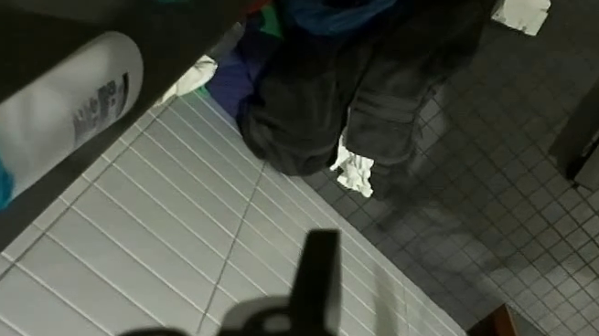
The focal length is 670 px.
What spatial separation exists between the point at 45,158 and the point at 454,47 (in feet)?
3.942

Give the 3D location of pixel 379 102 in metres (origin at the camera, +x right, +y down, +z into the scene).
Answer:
(0.179, -0.145, 1.475)

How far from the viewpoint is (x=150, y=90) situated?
0.573 m

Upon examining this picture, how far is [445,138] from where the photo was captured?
160.1 centimetres

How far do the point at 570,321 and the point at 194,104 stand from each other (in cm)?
115.4

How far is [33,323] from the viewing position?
754 mm

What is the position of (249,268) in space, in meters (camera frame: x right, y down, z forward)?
(-0.084, 0.174, 1.175)

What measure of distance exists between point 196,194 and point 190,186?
0.069 feet

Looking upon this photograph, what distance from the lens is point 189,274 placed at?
1.035 m

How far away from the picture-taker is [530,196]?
163.8 cm

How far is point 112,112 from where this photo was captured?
0.522m

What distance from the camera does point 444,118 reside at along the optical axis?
158.3cm

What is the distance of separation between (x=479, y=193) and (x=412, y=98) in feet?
1.142

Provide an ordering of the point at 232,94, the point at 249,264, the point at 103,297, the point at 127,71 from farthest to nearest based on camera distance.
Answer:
1. the point at 232,94
2. the point at 249,264
3. the point at 103,297
4. the point at 127,71

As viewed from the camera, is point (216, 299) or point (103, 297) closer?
point (103, 297)

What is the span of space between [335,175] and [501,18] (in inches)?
21.79

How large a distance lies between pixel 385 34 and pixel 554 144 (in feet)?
1.677

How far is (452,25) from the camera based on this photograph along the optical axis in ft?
4.701

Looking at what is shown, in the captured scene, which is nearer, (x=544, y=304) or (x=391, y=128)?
(x=391, y=128)

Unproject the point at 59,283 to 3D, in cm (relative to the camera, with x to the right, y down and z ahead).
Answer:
(-27.2, 13.5, 82.3)

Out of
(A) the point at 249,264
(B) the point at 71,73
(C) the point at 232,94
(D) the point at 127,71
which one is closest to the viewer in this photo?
(B) the point at 71,73

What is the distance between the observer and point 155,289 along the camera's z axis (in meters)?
0.947

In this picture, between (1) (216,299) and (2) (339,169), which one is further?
(2) (339,169)
